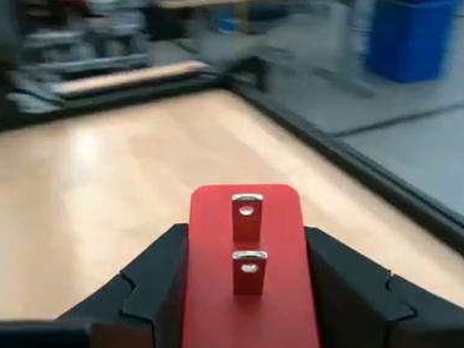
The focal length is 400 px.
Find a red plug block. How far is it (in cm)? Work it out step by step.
Pixel: (250, 317)
Opposite edges: (186, 286), (310, 286)
Span in pixels = 310 - 186 = 124 px
Physical span ≈ 2.6 cm
Distance = focal length · physical span / span in pixels = 400 · 2.6 / 124 = 8.4 cm
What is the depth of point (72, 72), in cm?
223.6
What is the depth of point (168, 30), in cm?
335.9
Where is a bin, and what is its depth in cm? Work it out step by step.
Pixel: (410, 34)
Opposite edges: (372, 23), (449, 43)
Span in pixels = √((449 - 372)² + (43 - 23)²) = 80 px
Physical span ≈ 58.3 cm
Distance = focal length · physical span / span in pixels = 400 · 58.3 / 80 = 291.5 cm
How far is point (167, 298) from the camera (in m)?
0.069
